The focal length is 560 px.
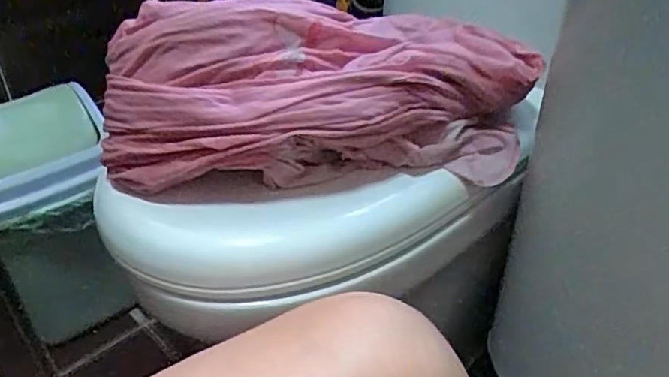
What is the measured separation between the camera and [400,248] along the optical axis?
0.478 m

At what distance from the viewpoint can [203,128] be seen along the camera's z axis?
431 mm

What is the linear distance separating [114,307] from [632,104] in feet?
2.535

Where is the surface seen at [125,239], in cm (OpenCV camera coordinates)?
(-18.1, 4.4, 48.3)

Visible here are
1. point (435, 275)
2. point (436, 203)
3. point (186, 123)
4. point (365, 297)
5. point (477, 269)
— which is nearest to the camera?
point (365, 297)

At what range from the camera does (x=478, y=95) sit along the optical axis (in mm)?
485

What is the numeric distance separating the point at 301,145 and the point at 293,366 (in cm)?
18.0

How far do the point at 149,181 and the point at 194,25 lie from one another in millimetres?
131

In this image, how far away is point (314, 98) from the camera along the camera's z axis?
1.383 feet

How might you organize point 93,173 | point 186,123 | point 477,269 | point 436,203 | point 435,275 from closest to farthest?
point 186,123, point 436,203, point 435,275, point 477,269, point 93,173

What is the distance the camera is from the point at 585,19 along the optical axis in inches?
16.19

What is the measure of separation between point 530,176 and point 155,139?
1.159 feet

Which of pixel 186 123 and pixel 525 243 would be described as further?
pixel 525 243

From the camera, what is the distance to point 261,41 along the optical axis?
43.2 cm

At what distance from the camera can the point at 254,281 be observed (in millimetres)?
445

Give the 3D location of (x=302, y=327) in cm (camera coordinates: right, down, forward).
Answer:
(-2.0, 8.7, 35.1)

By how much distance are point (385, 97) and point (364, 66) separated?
1.23 inches

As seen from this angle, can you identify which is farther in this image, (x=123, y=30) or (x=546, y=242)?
(x=546, y=242)

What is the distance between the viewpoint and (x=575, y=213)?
21.99 inches

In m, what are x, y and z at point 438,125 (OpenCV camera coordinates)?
(0.090, -0.054, 0.487)

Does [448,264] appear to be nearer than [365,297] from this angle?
No

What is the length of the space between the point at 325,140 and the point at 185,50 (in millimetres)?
135

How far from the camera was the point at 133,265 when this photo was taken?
0.474 meters
